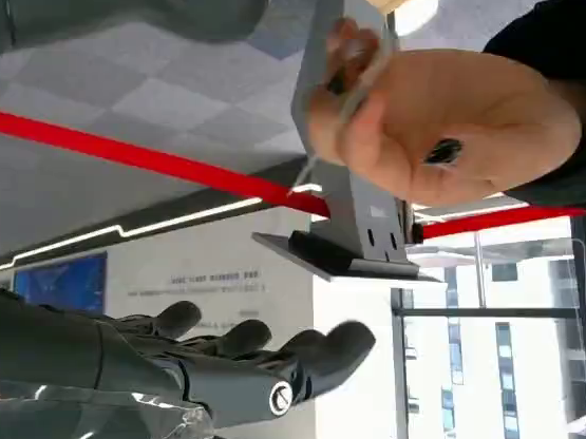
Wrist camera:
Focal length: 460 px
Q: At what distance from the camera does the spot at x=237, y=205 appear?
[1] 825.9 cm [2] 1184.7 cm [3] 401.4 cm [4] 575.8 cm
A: 3
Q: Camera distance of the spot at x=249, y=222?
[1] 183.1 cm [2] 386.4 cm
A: 2
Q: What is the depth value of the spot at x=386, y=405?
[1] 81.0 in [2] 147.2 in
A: 2
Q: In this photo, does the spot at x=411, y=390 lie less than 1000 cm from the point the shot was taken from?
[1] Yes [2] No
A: 1
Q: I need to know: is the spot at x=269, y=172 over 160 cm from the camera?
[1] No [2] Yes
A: 2
